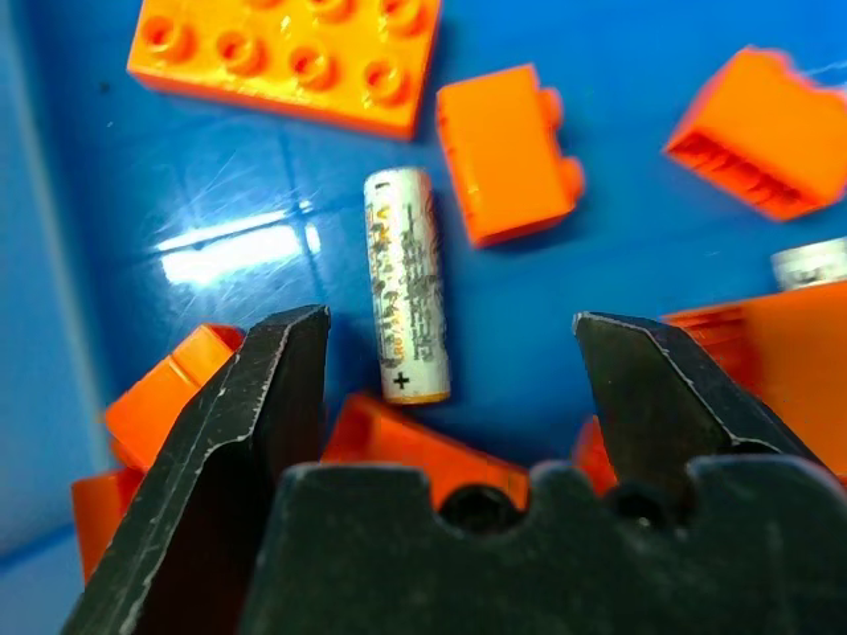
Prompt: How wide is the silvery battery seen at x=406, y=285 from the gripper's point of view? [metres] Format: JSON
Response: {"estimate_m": 0.014}

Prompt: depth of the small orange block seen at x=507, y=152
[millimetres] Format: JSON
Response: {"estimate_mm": 99}

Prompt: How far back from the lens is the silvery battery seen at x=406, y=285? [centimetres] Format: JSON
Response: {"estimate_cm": 10.0}

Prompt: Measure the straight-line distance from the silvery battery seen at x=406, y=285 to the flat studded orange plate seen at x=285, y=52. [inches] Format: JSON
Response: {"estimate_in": 2.1}

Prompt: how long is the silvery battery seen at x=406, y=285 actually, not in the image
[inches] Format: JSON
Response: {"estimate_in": 1.8}

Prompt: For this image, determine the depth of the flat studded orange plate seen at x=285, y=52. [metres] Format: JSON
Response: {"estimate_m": 0.105}

